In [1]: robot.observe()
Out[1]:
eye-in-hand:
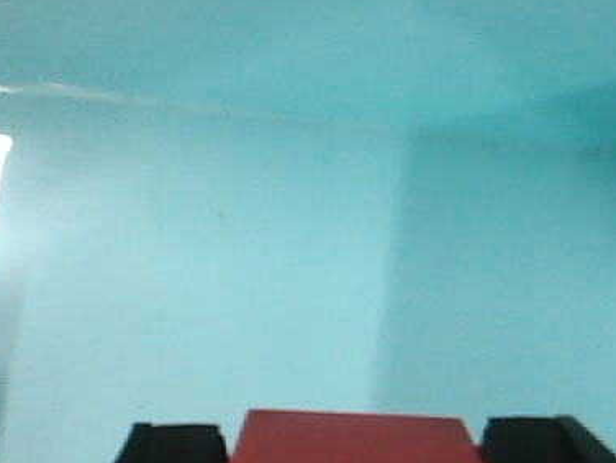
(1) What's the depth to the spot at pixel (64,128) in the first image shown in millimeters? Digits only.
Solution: 288
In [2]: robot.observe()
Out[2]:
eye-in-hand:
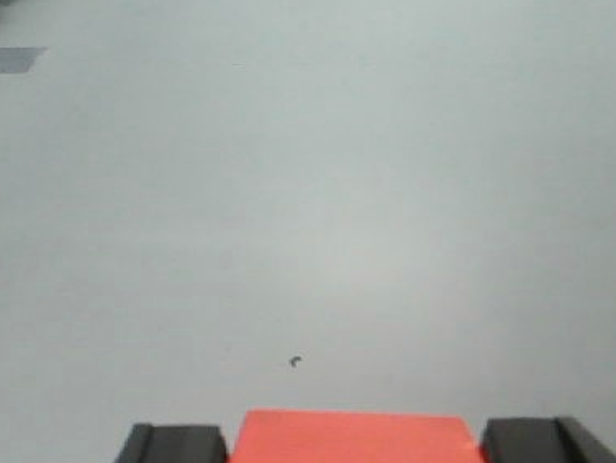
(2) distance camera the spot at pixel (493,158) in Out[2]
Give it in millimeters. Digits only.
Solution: 1748
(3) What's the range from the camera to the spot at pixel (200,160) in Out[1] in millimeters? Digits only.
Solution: 281
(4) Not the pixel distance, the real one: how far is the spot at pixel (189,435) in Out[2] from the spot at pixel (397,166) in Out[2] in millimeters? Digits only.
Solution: 1677
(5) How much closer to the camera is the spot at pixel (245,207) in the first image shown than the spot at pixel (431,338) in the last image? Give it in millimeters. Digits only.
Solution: 1091
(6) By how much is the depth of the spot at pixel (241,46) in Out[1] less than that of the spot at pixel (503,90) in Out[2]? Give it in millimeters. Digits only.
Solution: 1734
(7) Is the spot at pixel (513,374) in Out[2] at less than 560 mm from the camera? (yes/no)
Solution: No
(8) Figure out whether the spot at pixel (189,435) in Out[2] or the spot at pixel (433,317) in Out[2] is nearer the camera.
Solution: spot at pixel (189,435) in Out[2]
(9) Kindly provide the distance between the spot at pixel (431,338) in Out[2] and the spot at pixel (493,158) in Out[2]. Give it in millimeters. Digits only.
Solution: 546
